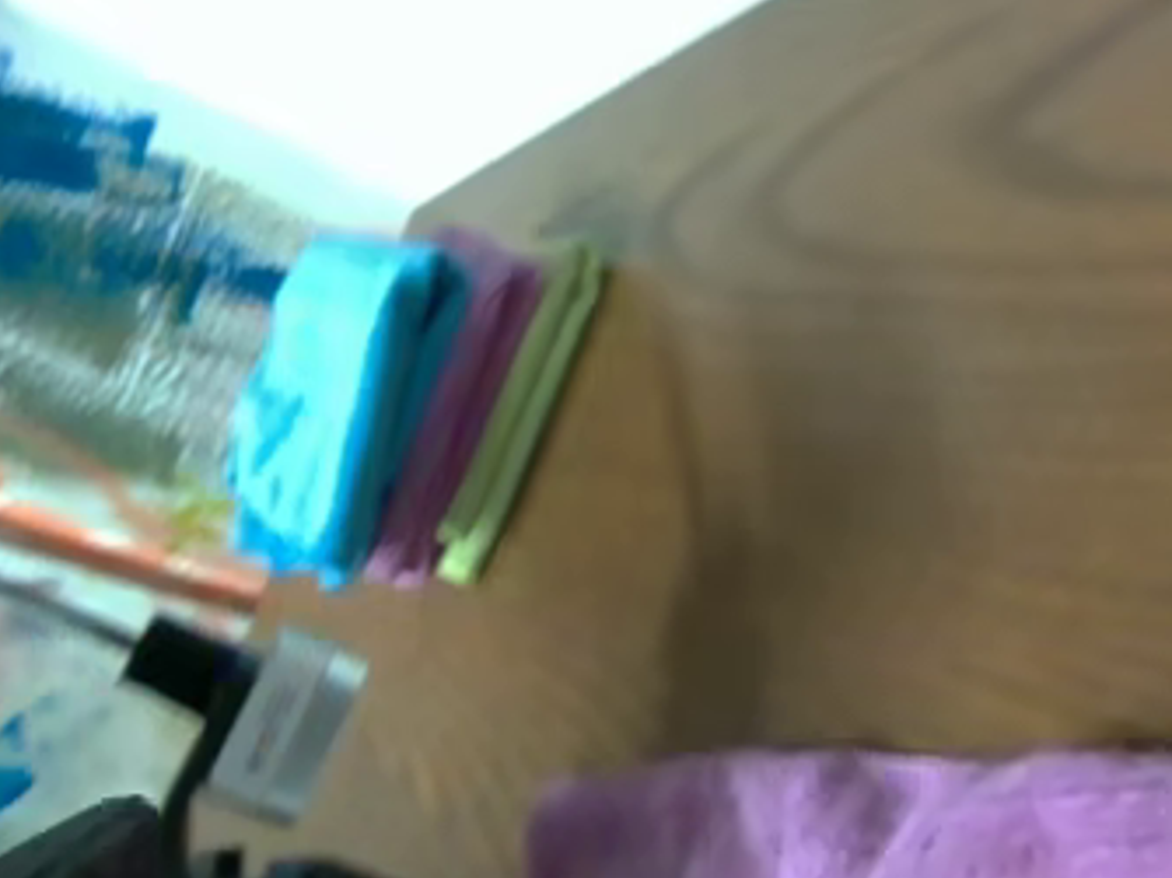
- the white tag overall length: 1.6 inches
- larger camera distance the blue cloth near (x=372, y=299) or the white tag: the blue cloth
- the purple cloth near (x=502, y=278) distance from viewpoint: 18.9 inches
